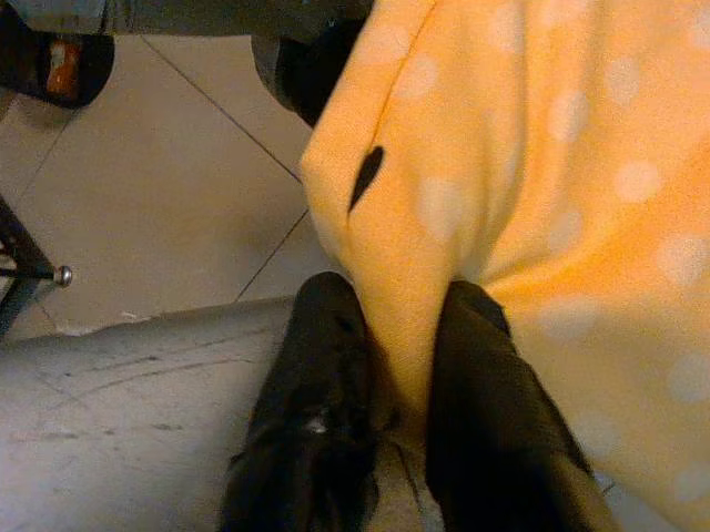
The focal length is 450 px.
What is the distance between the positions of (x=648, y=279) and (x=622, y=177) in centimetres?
2.3

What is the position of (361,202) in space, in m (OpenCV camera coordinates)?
(0.001, -0.010, 0.074)

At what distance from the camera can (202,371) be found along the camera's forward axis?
3.85 inches

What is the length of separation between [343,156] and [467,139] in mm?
23

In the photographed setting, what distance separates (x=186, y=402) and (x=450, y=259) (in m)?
0.063

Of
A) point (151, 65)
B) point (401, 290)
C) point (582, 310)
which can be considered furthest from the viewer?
point (151, 65)

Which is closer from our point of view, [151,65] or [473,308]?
[473,308]

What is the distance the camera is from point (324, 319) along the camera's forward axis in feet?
0.226

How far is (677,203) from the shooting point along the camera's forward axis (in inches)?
3.70

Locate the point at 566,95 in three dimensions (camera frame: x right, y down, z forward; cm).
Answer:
(4.5, -3.6, 9.6)

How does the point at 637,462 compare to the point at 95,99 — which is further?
the point at 95,99

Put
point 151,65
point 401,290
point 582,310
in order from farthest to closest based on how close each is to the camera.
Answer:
point 151,65 > point 582,310 > point 401,290

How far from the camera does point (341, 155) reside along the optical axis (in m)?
0.077

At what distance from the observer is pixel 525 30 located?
0.090 metres

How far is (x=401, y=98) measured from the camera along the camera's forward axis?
78 mm

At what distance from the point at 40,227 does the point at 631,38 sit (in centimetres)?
104.0

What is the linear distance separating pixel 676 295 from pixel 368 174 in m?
0.066

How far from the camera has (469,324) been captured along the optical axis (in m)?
0.071

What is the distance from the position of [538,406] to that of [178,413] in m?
0.072

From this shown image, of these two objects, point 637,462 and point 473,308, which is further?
point 637,462

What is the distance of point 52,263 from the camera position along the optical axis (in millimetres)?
876

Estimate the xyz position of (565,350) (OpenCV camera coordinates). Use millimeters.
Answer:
(45, 18, 97)

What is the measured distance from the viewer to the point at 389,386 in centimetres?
7.7
